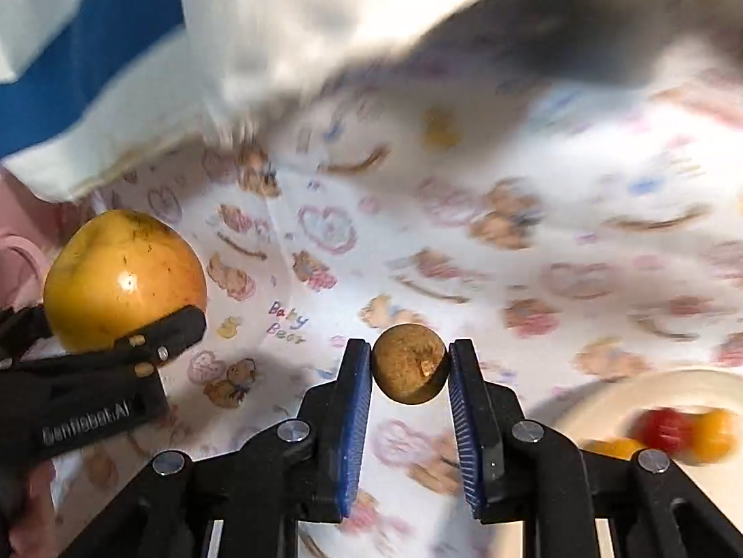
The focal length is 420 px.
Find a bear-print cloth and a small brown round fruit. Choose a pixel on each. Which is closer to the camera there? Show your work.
Bear-print cloth: pixel (460, 194), depth ~ 17.6 cm
Small brown round fruit: pixel (407, 354), depth ~ 11.3 cm
Depths: 11.3 < 17.6
Answer: small brown round fruit
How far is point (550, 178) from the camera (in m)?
0.15
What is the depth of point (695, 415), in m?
0.16
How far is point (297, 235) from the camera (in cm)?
23.5
